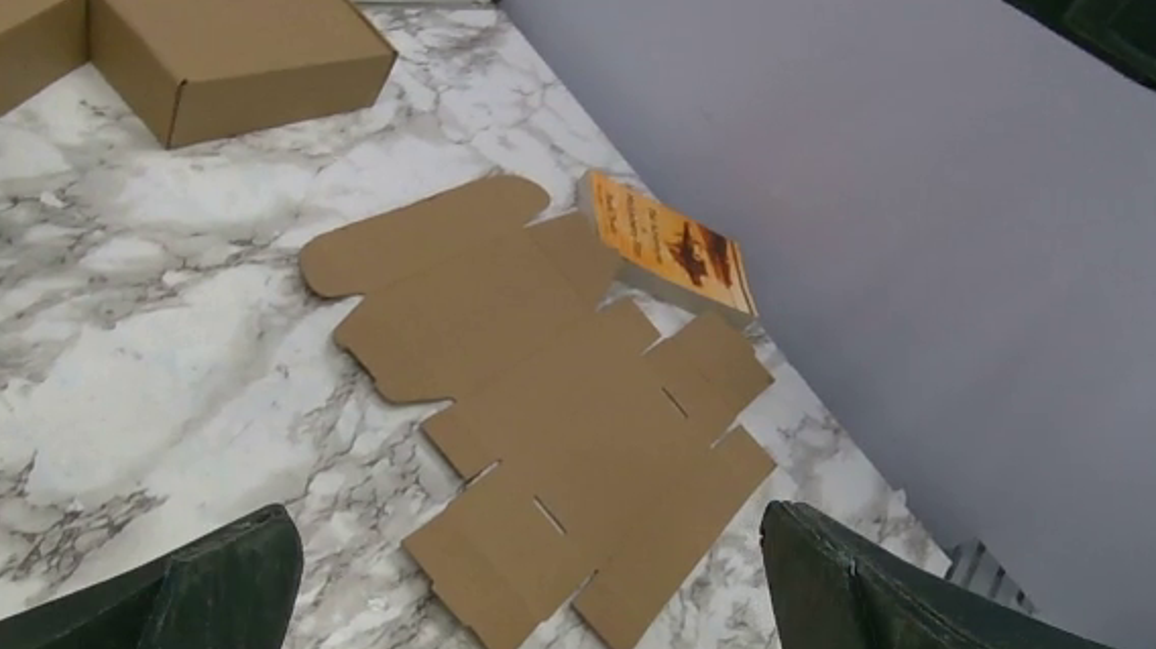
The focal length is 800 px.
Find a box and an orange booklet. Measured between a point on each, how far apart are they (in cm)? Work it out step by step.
Box: pixel (216, 53), depth: about 48.5 cm
Orange booklet: pixel (686, 263), depth: about 71.7 cm
Offset in the image plane: about 33.2 cm
Depth offset = 71.7 - 48.5 = 23.2 cm
Total distance = sqrt(offset in the image plane^2 + depth offset^2) = sqrt(33.2^2 + 23.2^2) = 40.5 cm
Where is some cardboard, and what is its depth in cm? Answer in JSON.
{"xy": [583, 426], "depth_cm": 56.5}
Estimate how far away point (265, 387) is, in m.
0.444
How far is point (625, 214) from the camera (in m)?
0.703
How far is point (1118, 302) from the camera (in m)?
0.631
